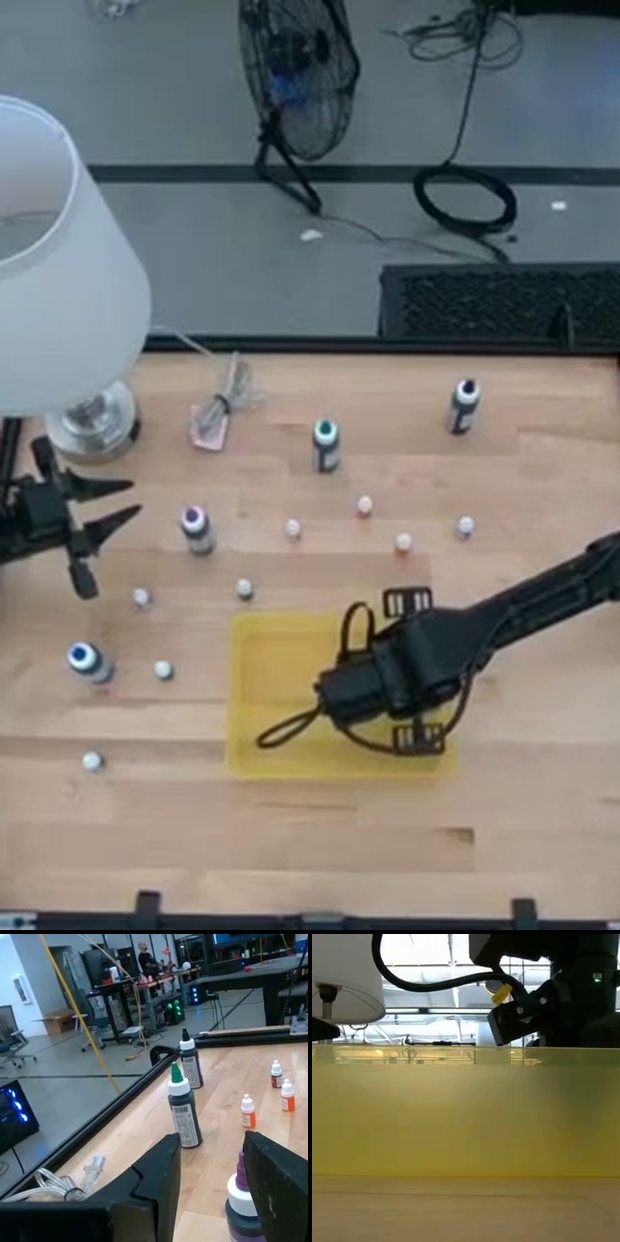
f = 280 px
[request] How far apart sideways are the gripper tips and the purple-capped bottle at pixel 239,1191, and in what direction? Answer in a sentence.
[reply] To be in line with the purple-capped bottle at pixel 239,1191, the fingertips should slide 1.3 inches to the right.
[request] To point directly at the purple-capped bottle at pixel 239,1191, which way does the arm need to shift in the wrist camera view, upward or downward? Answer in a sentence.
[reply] As shown by the wrist cam, the gripper reaches the purple-capped bottle at pixel 239,1191 in aim by moving down.
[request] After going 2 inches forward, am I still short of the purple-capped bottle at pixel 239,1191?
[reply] yes
